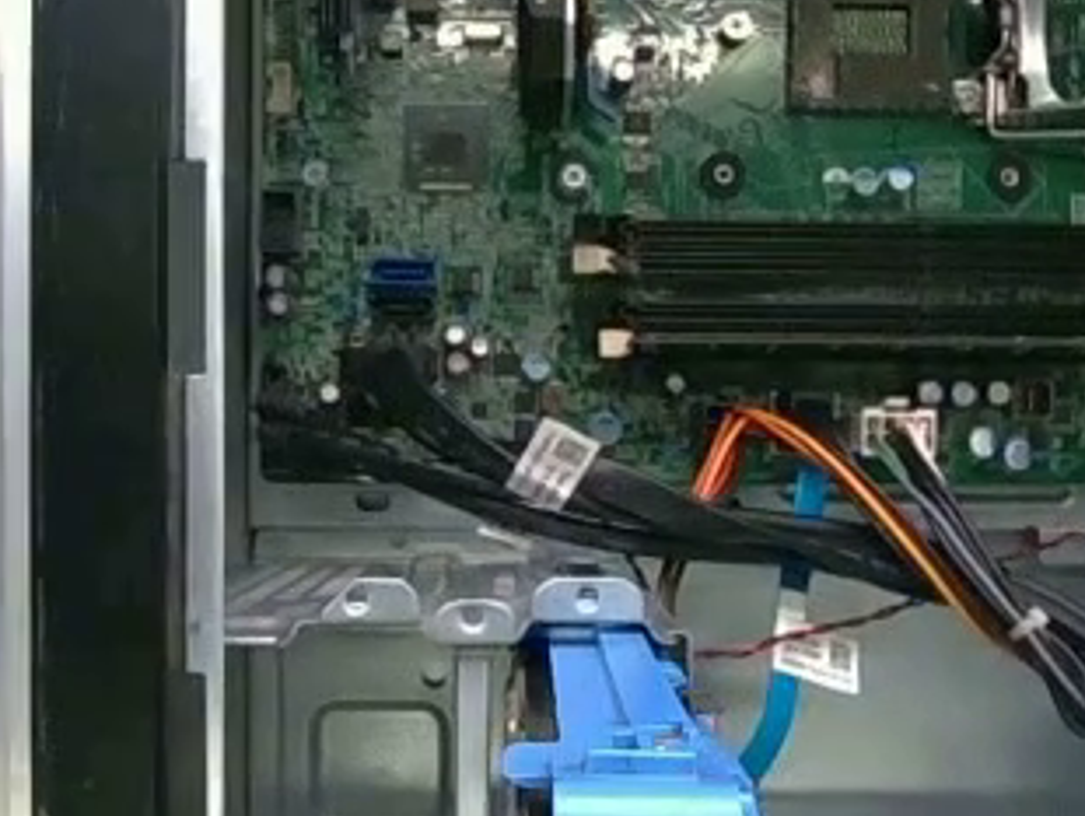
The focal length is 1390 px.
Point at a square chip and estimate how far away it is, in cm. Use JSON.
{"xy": [873, 15], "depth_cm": 35.9}
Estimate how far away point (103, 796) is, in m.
0.201
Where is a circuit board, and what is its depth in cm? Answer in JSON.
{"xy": [701, 78], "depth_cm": 35.9}
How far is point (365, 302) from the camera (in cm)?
35.6
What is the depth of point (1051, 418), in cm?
36.1
